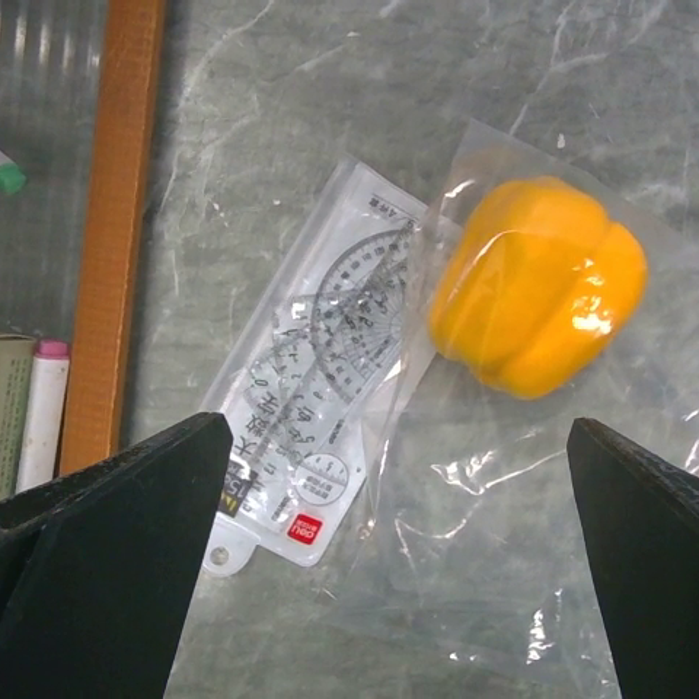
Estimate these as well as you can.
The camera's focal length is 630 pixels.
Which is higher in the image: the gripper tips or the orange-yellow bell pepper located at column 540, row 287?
the orange-yellow bell pepper located at column 540, row 287
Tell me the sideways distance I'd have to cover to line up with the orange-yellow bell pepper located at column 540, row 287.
5.0 cm right
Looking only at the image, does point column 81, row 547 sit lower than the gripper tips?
yes
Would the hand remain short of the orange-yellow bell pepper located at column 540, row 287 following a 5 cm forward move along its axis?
yes
